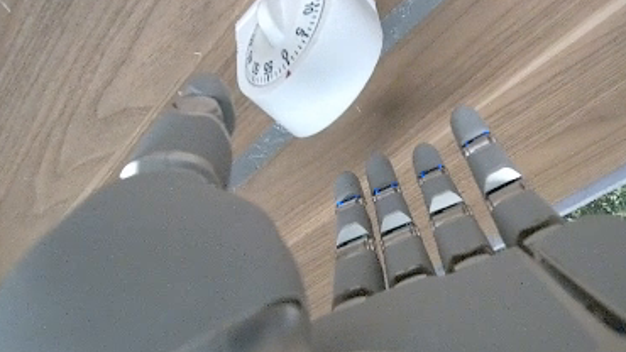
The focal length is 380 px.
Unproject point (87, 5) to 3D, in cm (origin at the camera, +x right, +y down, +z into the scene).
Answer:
(-13.2, -9.3, 25.8)

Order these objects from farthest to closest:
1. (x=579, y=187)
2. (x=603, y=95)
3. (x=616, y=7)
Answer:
(x=579, y=187) → (x=603, y=95) → (x=616, y=7)

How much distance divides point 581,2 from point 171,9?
272mm

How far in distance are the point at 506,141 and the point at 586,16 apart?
109 millimetres

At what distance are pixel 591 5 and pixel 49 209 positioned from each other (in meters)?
0.465

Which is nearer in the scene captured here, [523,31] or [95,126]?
[523,31]

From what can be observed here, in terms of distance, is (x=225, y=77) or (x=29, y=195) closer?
(x=225, y=77)

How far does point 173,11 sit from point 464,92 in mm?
211

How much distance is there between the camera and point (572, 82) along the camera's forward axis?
11.00 inches

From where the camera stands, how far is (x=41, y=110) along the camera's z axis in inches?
12.13

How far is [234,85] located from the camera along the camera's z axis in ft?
0.956

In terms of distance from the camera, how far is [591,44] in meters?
0.259

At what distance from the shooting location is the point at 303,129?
0.208 metres

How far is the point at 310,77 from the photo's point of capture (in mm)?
187

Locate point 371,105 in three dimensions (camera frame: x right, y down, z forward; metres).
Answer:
(0.049, -0.051, 0.300)

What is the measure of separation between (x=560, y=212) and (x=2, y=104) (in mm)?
493

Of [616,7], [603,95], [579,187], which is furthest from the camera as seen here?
[579,187]

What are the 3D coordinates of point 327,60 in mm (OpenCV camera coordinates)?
(9, -51, 185)

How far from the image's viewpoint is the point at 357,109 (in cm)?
30.3

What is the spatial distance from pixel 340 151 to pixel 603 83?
225 millimetres

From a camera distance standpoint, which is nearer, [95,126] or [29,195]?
[95,126]

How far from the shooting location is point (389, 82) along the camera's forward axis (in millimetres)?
285

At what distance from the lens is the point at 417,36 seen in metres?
0.261
